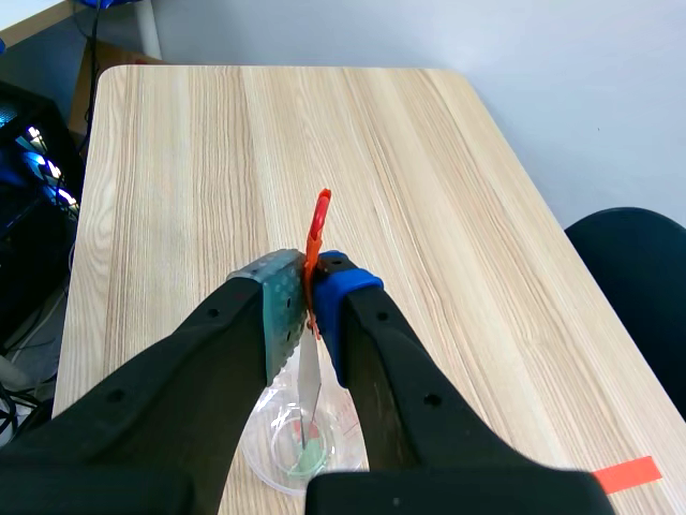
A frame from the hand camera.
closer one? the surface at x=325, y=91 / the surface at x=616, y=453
The surface at x=616, y=453 is closest.
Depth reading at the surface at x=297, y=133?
I'd say 59.4 centimeters.
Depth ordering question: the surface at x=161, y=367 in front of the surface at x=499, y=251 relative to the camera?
Yep.
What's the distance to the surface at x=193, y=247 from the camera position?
Approximately 46.5 centimeters.
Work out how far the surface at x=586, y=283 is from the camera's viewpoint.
About 51.5 centimeters.
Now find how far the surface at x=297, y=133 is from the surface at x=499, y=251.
31.8 centimeters or so.
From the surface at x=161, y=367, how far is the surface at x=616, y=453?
Estimated: 47.3 centimeters.
